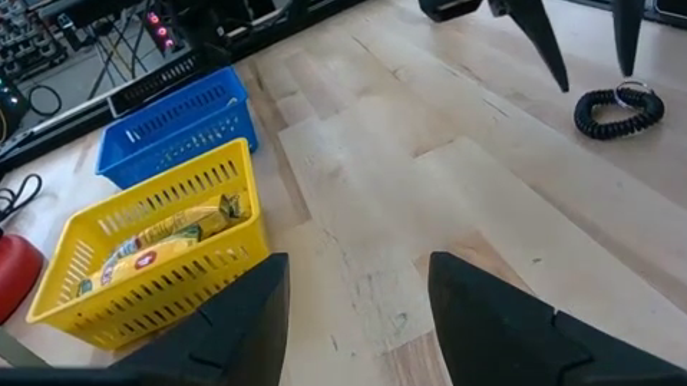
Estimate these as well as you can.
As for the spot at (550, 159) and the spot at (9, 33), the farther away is the spot at (9, 33).
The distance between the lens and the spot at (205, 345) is 62 mm.
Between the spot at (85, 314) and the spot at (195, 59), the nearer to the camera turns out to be the spot at (85, 314).
